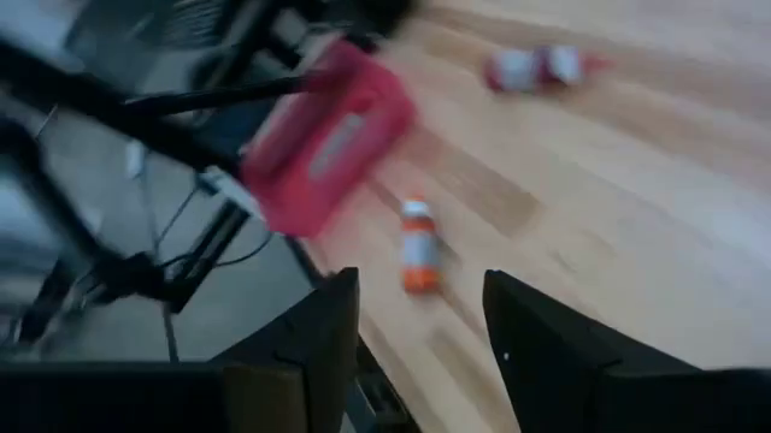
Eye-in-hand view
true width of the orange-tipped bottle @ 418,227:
1.3in
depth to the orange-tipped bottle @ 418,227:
16.0in
